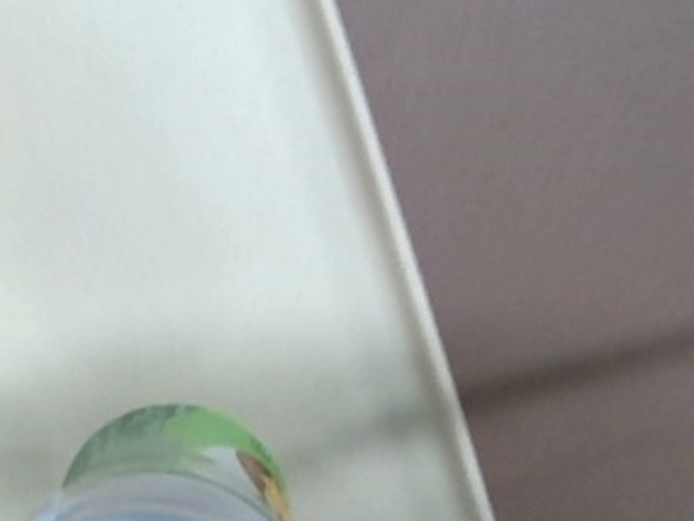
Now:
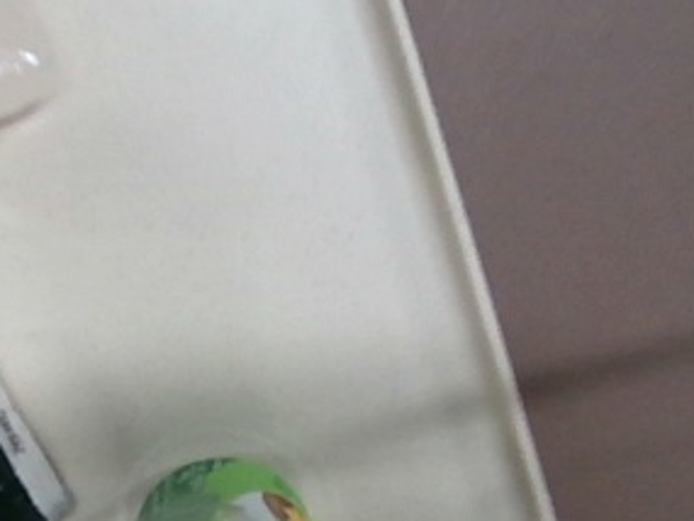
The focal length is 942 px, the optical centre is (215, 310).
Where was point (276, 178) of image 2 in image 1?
[219, 231]
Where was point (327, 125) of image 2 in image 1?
[272, 174]
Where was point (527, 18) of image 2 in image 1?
[484, 59]
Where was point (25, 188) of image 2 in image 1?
out of view
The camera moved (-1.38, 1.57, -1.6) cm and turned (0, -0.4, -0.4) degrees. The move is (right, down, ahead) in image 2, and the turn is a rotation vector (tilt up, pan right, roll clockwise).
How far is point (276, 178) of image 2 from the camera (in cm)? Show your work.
Same point in image 1: (219, 231)
Lens distortion: small
Without the rotation = (219, 231) rotated by (0, 0.4, 0.4) degrees = (226, 231)
Disparity in y = 231 - 178 = 53 px
Pixels from centre = 231 - 310 = -79 px
Depth = (focal length × move down - pixels from centre × move ahead) / disparity = (942 × 1.57 - (-79) × (-1.6)) / 53 = (1478.94 - 126.4) / 53 = 1352.54 / 53 = 25.5 cm
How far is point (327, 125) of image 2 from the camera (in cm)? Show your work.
Same point in image 1: (272, 174)
Lens distortion: small
Without the rotation = (272, 174) rotated by (0, 0.4, 0.4) degrees = (280, 174)
Disparity in y = 174 - 125 = 49 px
Pixels from centre = 174 - 310 = -136 px
Depth = (focal length × move down - pixels from centre × move ahead) / disparity = (942 × 1.57 - (-136) × (-1.6)) / 49 = (1478.94 - 217.6) / 49 = 1261.34 / 49 = 25.7 cm
